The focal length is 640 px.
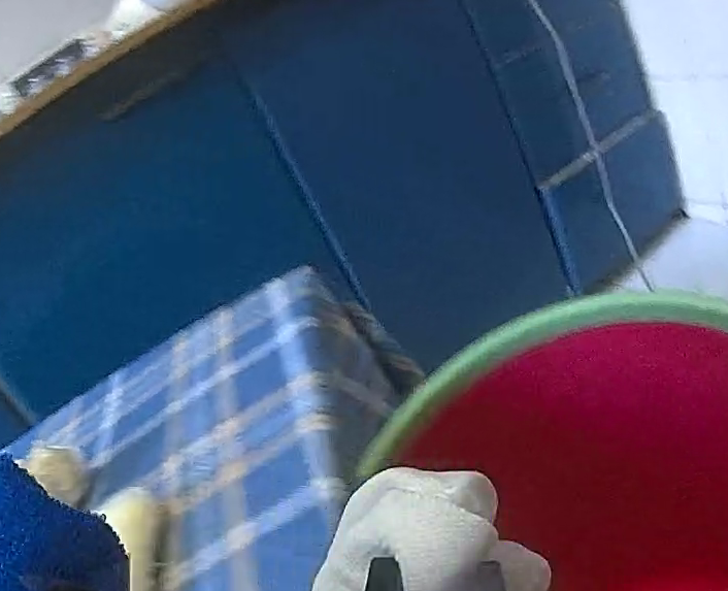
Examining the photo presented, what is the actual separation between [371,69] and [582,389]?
67.7cm

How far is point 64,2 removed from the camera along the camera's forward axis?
1.063m

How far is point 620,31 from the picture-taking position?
3.630 feet

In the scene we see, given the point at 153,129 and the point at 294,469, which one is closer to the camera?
the point at 294,469

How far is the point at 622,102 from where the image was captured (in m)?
1.139

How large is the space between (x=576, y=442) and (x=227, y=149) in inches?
24.00

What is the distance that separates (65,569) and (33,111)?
25.25 inches

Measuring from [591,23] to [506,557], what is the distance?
1181mm

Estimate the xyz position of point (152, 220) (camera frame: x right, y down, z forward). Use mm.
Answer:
(-261, -100, 753)

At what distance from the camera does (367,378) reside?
42.7 centimetres

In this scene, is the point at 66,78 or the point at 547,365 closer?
the point at 547,365

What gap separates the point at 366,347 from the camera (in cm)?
47.4

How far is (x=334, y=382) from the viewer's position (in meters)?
0.341

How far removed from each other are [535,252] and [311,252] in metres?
0.432

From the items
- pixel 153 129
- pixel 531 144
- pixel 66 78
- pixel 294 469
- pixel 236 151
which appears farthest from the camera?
pixel 531 144

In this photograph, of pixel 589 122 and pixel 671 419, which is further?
pixel 589 122

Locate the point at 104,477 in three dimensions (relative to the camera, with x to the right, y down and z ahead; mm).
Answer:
(-167, 107, 365)

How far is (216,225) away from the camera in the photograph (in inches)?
31.46

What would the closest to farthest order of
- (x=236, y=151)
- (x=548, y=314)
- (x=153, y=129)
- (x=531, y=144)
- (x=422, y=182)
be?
(x=548, y=314) < (x=153, y=129) < (x=236, y=151) < (x=422, y=182) < (x=531, y=144)

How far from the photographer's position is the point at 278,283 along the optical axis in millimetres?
476

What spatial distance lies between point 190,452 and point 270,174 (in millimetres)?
549

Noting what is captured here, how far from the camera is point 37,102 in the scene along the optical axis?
2.059ft

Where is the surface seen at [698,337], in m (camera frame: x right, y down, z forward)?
(0.155, 0.015, 0.267)
